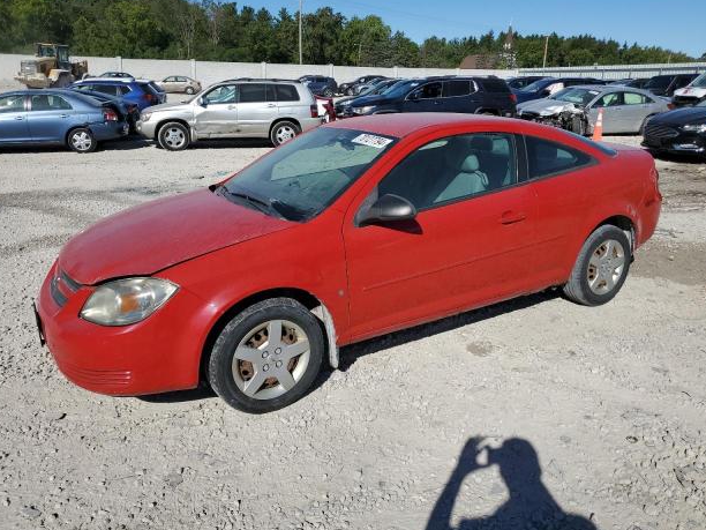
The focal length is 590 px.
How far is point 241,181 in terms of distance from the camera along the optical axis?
14.1 ft

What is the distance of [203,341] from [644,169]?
3790 mm

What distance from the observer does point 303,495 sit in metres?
2.77

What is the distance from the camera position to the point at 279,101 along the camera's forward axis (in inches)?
584

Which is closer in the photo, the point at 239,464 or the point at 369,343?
the point at 239,464

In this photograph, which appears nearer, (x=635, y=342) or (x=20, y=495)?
(x=20, y=495)

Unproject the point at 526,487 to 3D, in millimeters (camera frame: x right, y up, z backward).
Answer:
(813, -1043, -2787)

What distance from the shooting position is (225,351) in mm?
3116

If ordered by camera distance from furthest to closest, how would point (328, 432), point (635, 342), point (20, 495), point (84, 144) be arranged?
point (84, 144) → point (635, 342) → point (328, 432) → point (20, 495)

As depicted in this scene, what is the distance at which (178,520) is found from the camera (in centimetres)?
262

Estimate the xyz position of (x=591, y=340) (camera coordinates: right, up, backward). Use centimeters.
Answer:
(170, -53, -423)

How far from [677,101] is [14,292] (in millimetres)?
18506

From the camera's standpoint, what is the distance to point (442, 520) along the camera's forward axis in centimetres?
260

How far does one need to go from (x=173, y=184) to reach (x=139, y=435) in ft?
24.0

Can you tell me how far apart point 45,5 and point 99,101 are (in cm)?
7099

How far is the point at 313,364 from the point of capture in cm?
343

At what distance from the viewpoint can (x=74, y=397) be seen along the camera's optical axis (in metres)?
3.54

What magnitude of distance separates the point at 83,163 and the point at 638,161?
1085 centimetres

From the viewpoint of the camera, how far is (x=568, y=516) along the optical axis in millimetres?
2613

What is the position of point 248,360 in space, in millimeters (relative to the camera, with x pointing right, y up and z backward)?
(-566, -519, -3224)

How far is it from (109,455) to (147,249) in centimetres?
108

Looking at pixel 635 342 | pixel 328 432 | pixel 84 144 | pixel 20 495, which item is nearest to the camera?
pixel 20 495

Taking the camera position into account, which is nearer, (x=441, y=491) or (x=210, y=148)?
(x=441, y=491)
